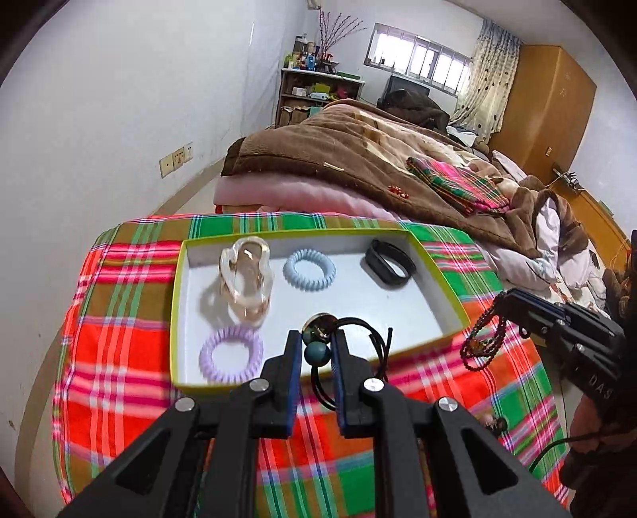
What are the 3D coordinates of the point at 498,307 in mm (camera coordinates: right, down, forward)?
(130, 23, 136)

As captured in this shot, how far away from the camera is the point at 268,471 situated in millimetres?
132

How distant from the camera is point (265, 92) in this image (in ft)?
4.90

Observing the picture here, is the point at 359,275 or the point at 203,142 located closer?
the point at 359,275

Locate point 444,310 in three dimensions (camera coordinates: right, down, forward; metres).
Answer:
(0.148, 0.041, 0.249)

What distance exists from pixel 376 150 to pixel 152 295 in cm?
66.4

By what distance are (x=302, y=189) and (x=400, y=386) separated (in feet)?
1.17

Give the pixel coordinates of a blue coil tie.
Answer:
(309, 269)

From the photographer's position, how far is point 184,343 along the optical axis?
18.5 centimetres

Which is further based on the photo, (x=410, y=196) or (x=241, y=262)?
(x=410, y=196)

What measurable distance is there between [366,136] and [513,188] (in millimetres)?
629

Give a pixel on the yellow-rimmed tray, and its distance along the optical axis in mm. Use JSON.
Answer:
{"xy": [177, 279], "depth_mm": 195}

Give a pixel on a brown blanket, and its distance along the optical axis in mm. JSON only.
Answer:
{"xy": [339, 155], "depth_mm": 480}

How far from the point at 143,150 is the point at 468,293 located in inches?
43.56

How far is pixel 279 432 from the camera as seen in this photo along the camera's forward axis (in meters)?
0.07

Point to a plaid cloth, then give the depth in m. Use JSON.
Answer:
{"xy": [118, 350], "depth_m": 0.159}

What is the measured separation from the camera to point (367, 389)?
0.07m

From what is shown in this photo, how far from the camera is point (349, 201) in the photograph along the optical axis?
436 millimetres

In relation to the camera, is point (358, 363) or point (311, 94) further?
point (311, 94)

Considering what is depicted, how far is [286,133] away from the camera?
0.47 meters

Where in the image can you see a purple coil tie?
(232, 354)

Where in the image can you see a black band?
(389, 266)

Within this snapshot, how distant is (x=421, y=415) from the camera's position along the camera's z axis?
6.7 centimetres
